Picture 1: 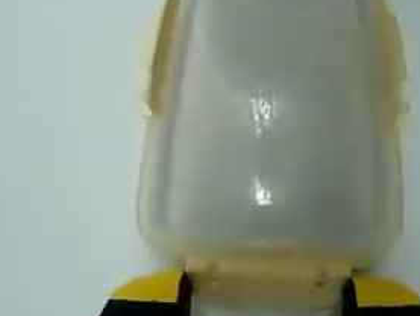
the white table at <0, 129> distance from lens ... 16.6 cm.
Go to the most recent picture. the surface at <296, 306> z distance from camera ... 11.8 cm.
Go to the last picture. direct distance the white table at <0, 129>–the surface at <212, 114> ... 13.4 cm.
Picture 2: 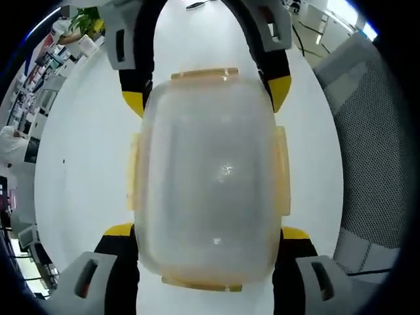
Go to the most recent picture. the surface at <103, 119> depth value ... 20.9 cm.
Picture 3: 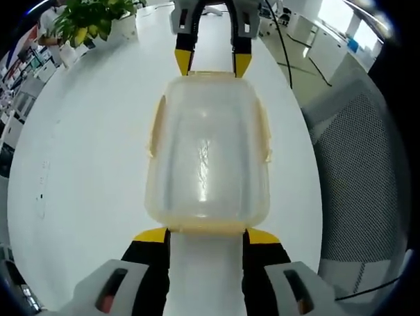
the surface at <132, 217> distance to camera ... 17.2 cm.
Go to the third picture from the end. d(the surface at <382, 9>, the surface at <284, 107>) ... 8.3 cm.
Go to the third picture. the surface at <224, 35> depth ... 35.6 cm.
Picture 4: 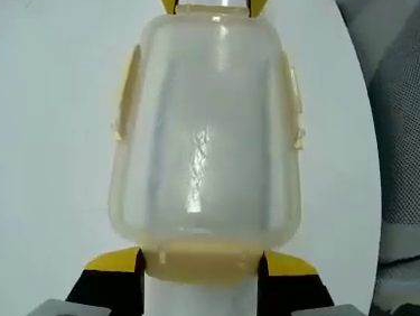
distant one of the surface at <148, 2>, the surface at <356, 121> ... The surface at <148, 2>.
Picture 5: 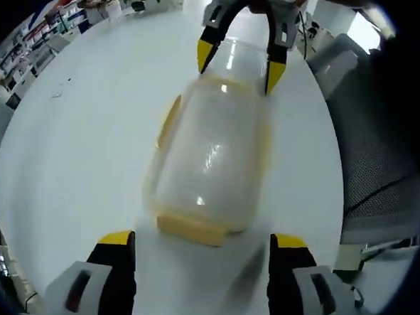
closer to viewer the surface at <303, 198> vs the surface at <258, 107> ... The surface at <303, 198>.
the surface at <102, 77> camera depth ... 20.7 cm.
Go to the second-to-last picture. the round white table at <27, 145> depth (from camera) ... 23.1 cm.
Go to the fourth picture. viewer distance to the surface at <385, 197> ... 23.0 cm.
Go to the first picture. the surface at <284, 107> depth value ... 13.7 cm.
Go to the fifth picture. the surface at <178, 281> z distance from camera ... 10.9 cm.
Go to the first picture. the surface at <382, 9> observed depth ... 14.2 cm.
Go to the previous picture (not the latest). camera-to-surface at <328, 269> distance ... 19.8 cm.
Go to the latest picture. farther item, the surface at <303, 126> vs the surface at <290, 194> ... The surface at <303, 126>.
